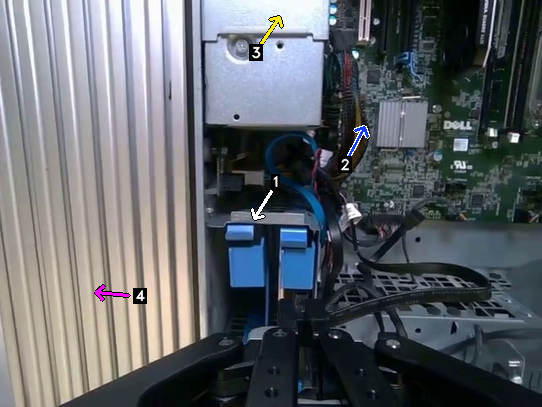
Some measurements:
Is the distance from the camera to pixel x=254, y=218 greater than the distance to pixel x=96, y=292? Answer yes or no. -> no
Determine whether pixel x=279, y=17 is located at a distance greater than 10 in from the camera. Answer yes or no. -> no
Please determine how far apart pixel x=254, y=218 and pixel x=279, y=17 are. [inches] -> 4.3 in
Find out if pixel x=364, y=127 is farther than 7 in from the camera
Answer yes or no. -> yes
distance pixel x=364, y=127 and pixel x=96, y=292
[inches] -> 13.5 in
